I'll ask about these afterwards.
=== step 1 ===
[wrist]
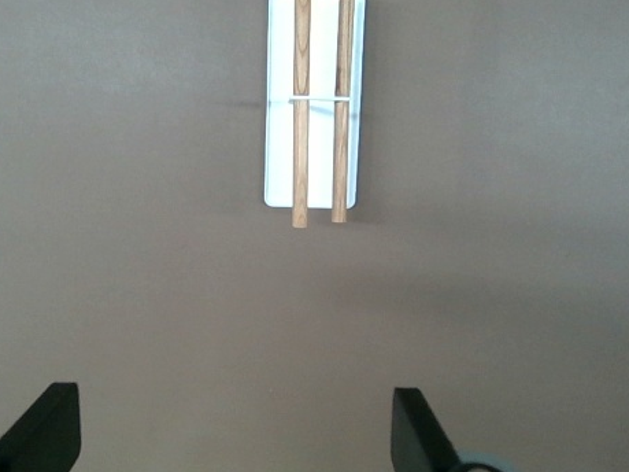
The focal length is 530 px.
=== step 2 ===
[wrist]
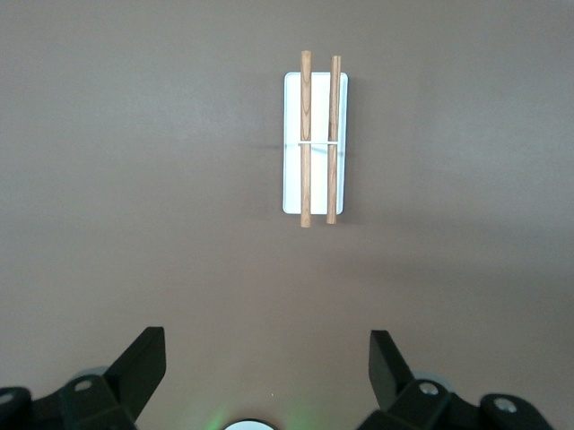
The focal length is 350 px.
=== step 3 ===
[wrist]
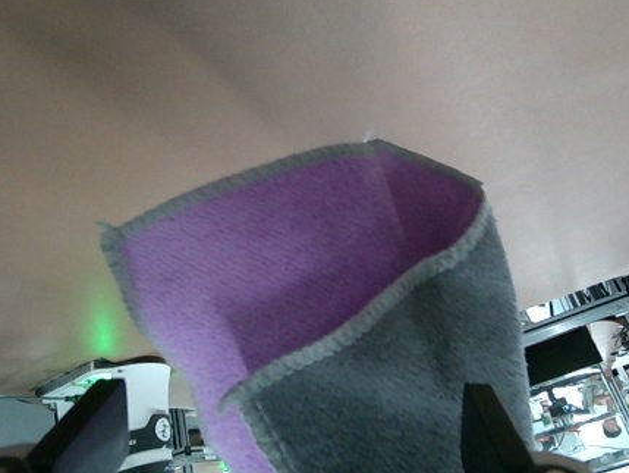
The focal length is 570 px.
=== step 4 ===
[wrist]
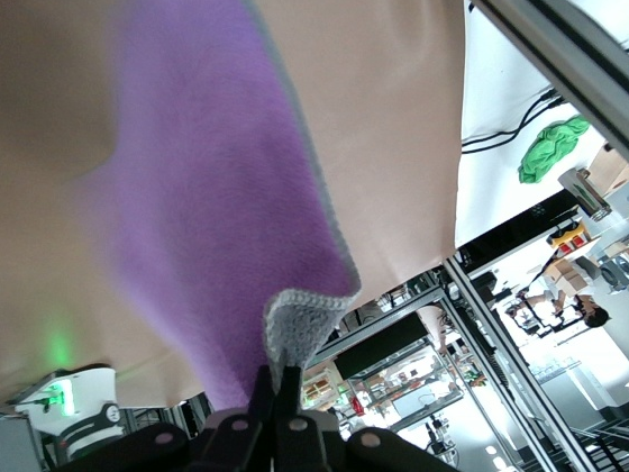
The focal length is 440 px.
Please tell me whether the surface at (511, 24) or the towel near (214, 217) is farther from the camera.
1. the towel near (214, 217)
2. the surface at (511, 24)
2
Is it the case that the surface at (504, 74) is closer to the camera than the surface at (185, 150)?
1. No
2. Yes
1
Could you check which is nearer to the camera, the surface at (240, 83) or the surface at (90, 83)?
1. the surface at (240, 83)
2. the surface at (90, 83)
1
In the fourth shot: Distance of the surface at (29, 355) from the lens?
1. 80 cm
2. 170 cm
1
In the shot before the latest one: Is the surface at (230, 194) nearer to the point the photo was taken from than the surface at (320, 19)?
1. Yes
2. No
1
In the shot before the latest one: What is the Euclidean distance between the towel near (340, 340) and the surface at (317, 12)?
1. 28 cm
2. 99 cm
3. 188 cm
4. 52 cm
1
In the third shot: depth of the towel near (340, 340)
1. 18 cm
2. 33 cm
1
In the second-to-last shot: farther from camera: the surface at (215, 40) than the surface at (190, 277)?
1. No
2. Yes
2
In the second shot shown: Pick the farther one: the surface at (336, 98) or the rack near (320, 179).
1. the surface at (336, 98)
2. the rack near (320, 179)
2
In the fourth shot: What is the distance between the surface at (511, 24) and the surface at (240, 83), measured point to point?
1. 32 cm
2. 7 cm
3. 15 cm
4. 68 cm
1
